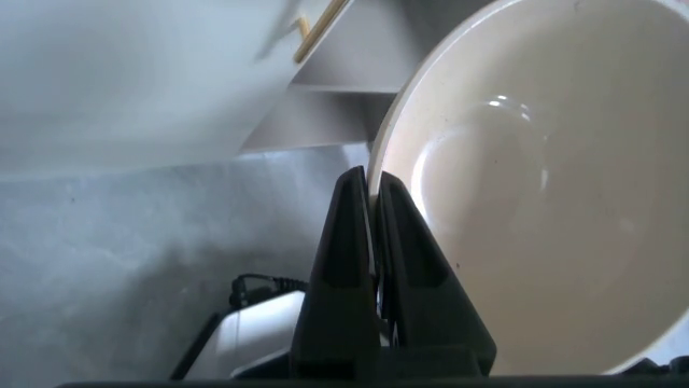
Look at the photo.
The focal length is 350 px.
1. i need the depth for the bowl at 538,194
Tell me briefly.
Around 17.2 centimetres.
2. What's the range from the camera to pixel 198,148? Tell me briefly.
Around 62.4 centimetres.
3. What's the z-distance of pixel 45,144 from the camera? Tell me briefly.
Maybe 44.1 centimetres.
